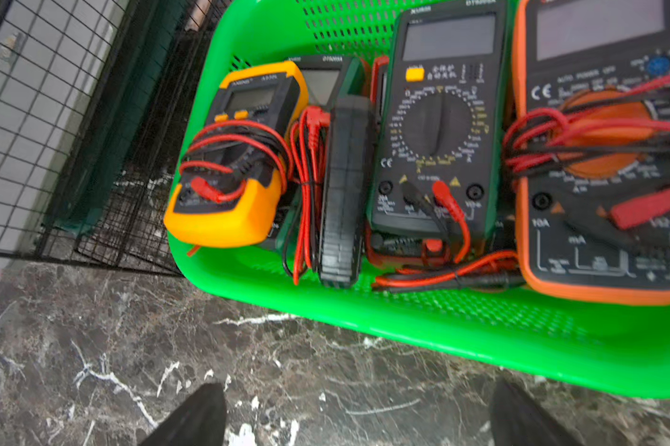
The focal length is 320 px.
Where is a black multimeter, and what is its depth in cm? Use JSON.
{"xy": [440, 133], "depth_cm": 20.7}
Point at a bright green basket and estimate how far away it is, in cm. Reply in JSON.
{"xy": [326, 5], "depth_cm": 28.8}
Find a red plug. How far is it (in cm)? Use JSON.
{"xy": [636, 210], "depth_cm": 14.8}
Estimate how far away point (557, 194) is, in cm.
17.3
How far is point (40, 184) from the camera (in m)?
0.217
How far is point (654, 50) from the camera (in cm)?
15.9
